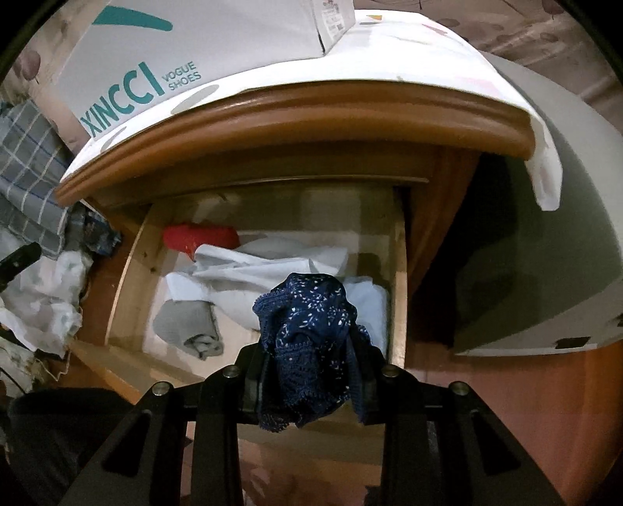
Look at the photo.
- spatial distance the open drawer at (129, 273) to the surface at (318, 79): 13 in
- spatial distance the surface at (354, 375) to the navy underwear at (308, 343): 1 in
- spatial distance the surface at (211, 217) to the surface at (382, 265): 11 in
